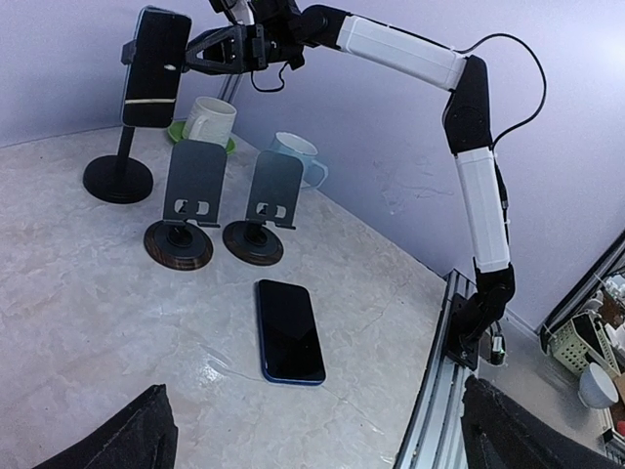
depth of the spot at pixel (278,159): 0.45 m
the spot at pixel (604,143) observed depth: 0.52 m
the spot at pixel (354,287) camera distance: 0.54 m
